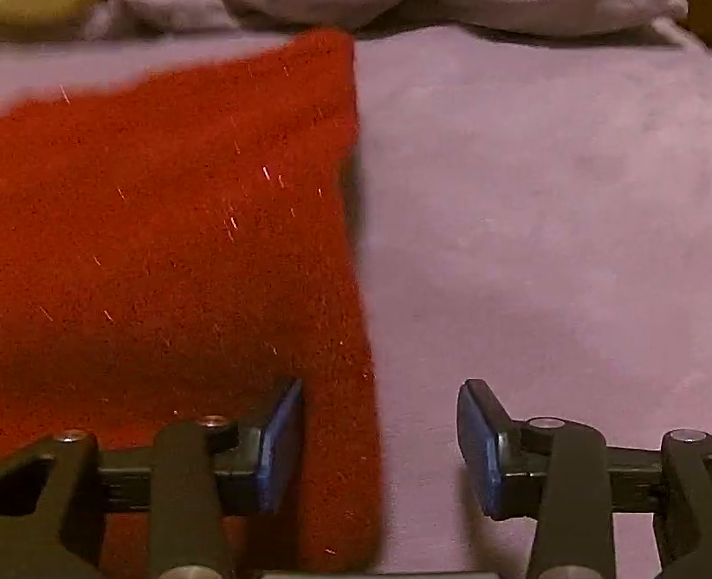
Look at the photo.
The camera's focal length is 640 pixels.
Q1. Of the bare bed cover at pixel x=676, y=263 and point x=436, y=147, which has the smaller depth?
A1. The bare bed cover at pixel x=676, y=263, it seems.

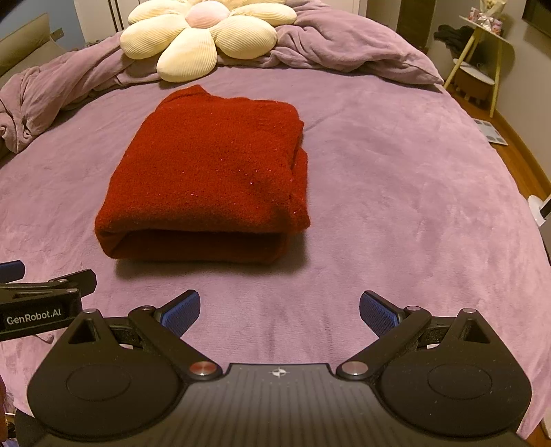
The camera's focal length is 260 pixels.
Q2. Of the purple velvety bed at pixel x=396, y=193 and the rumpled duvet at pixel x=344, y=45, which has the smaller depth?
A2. The purple velvety bed, it seems.

